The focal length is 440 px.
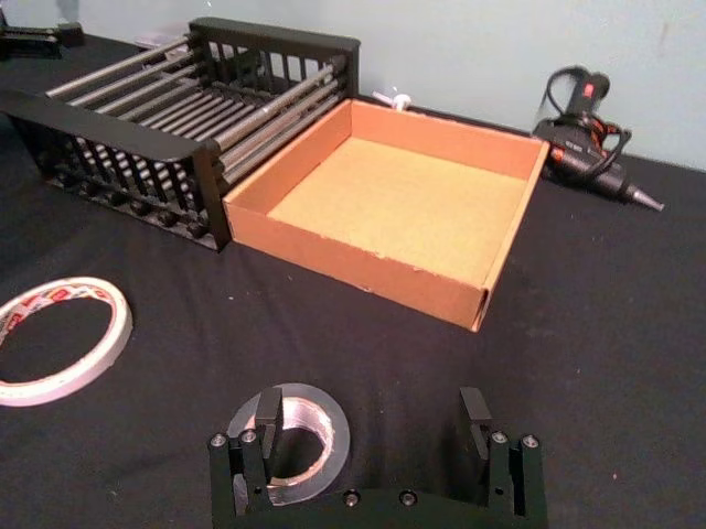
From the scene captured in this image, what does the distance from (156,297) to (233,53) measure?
32.7 cm

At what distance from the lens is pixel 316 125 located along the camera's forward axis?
40.3 centimetres

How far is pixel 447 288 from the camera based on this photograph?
0.268 m

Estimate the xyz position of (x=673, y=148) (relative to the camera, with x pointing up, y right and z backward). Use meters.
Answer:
(0.121, 0.314, -0.425)

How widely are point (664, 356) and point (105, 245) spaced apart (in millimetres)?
405

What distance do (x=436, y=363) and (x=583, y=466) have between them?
0.091 metres

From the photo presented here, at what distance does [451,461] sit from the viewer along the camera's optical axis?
0.221 meters

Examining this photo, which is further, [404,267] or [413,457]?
[404,267]

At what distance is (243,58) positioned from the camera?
0.503 meters

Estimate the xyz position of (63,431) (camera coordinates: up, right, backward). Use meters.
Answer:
(-0.088, -0.160, -0.235)

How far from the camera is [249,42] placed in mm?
473

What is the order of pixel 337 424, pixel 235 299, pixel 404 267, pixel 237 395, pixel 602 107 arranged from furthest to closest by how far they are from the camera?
pixel 602 107, pixel 235 299, pixel 404 267, pixel 237 395, pixel 337 424

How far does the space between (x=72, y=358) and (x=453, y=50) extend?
0.458m

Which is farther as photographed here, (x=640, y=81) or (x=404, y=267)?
(x=640, y=81)

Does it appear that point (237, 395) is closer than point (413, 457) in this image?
No

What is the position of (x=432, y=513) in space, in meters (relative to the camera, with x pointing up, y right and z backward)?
(-0.065, 0.021, -0.115)

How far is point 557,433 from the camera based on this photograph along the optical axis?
0.230 m

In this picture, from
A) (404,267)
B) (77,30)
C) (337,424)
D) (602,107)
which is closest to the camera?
(337,424)

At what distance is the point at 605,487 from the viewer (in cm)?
21.1

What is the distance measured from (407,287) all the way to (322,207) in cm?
12.9

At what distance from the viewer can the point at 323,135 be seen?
415 mm

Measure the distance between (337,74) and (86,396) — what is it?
1.135 ft

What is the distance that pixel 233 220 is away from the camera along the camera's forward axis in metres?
0.330
